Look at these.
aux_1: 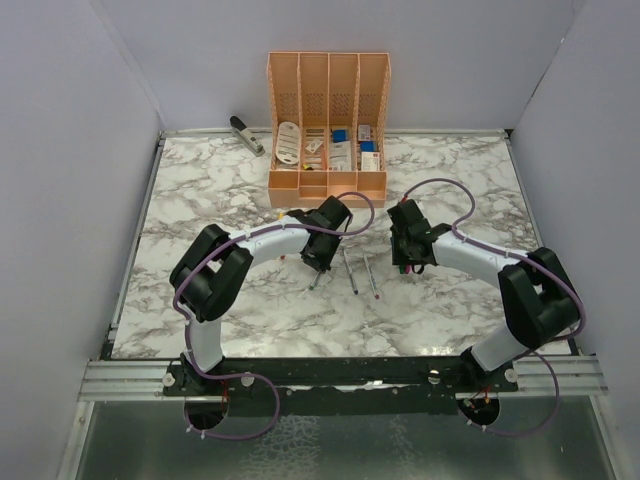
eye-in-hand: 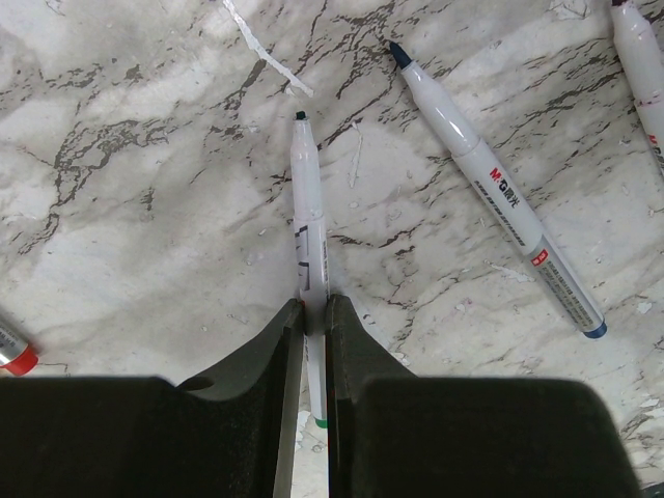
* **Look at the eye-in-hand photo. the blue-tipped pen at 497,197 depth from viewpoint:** 0.123 meters.
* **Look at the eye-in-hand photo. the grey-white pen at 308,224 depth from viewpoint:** 0.129 meters.
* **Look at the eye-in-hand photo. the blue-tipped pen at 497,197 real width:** 0.010 meters.
